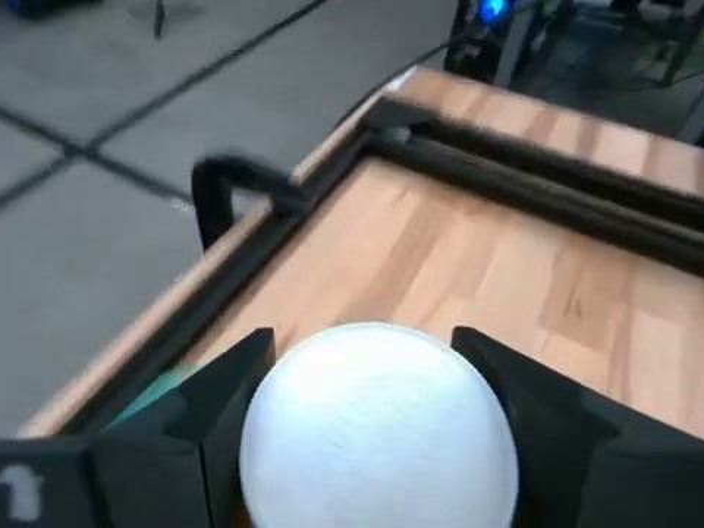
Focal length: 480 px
The point at (585, 291) vs the point at (226, 82), which is nearer the lens?

The closer one is the point at (585, 291).

Could you check if the point at (138, 93) is closer to the camera than 1 meter?

No.

Estimate the distance that separates the point at (138, 93) and the point at (585, 291).

Best guess: 2.05 meters.

What's the z-distance of the point at (38, 261) from the camera?

I'd say 1.31 meters.

closer one? the point at (392, 267) / the point at (131, 25)

It's the point at (392, 267).

Could you estimate how far the point at (258, 100) is from the camera?

I'd estimate 1.96 meters.

How far is the point at (258, 100) to the point at (38, 261)?

Just about 1.07 meters.

